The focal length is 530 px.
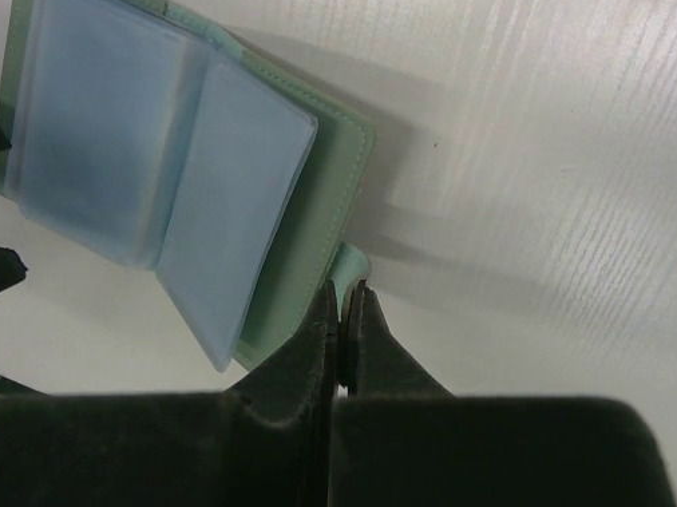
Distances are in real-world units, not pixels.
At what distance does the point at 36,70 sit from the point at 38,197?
0.049m

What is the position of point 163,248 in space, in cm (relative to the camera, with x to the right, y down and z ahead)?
(-6.7, -0.2, 20.8)

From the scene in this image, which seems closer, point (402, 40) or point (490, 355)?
point (402, 40)

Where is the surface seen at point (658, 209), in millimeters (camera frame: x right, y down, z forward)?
(106, -14, 165)

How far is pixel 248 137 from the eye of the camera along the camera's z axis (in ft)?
0.536

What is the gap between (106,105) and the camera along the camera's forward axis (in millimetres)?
191

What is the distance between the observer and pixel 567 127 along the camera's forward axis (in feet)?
0.540

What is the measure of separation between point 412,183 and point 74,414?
16.0 centimetres

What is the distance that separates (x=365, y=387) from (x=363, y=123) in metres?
0.085

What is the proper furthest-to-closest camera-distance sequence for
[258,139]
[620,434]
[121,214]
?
[121,214] → [258,139] → [620,434]

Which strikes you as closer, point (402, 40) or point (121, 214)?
point (402, 40)

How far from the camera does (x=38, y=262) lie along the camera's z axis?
244 millimetres

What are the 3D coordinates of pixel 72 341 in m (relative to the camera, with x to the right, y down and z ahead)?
(-0.125, 0.041, 0.256)

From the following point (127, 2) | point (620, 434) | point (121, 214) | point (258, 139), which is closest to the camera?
point (620, 434)

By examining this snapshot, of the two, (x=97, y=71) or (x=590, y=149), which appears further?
(x=97, y=71)

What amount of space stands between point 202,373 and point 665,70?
214 millimetres

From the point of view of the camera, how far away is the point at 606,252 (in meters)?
0.175

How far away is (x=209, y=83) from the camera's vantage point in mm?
178

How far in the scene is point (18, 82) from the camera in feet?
0.669

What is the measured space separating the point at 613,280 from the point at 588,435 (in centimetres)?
16.6

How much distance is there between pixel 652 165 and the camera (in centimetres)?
16.2

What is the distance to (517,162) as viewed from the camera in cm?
17.3

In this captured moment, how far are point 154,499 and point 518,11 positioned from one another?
168 mm
